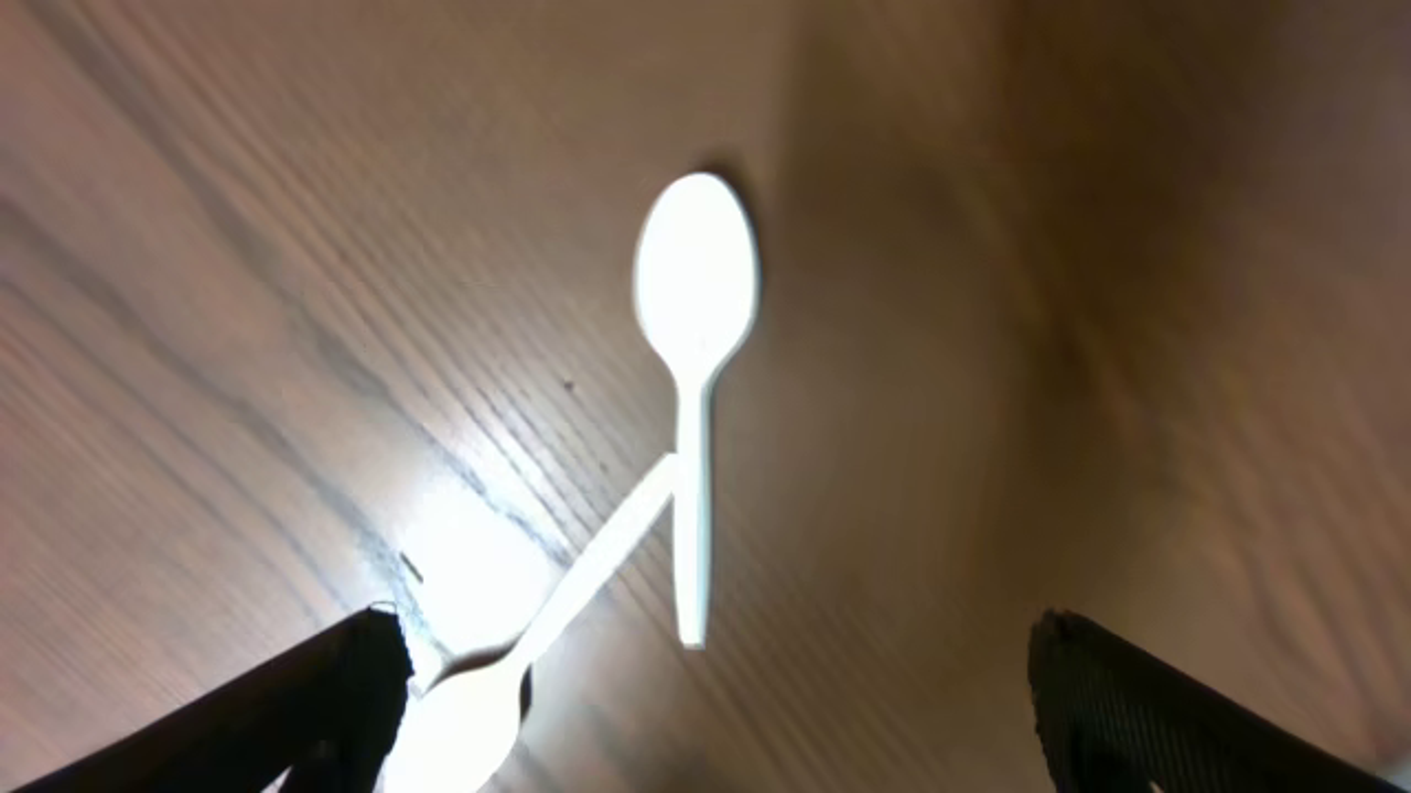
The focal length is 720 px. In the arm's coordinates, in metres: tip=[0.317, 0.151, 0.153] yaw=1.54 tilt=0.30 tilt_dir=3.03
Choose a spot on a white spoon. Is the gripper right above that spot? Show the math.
White spoon: pixel (697, 267)
Where the gripper would land: (698, 423)
Offset right in the image: about -0.001 m
Offset up in the image: about 0.054 m
Image right, in the arm's axes = (cos(yaw), sin(yaw)) = (cos(1.54), sin(1.54)) = (0.031, 1.000)
Image up, in the arm's axes = (-sin(yaw), cos(yaw)) = (-1.000, 0.031)
Move = offset right * image right + offset up * image up = -0.001 * (0.031, 1.000) + 0.054 * (-1.000, 0.031) = (-0.054, 0.001) m
New position = tip + move = (0.317, 0.151) + (-0.054, 0.001) = (0.263, 0.152) m
Length of the move = sqrt((-0.054)^2 + 0.001^2) = 0.054 m
Lined up (within 0.02 m)? 0.054 >= 0.02, so no
